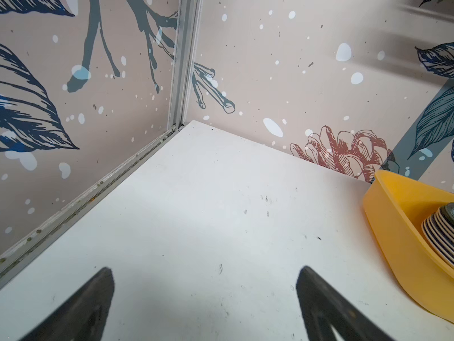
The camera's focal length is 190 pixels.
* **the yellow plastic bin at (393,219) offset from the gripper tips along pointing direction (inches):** 6.2
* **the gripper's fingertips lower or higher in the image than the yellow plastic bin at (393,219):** lower
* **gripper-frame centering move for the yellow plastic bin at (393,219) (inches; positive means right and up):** [11.3, -4.3]
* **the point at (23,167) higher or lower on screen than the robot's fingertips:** higher
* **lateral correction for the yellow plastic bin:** right
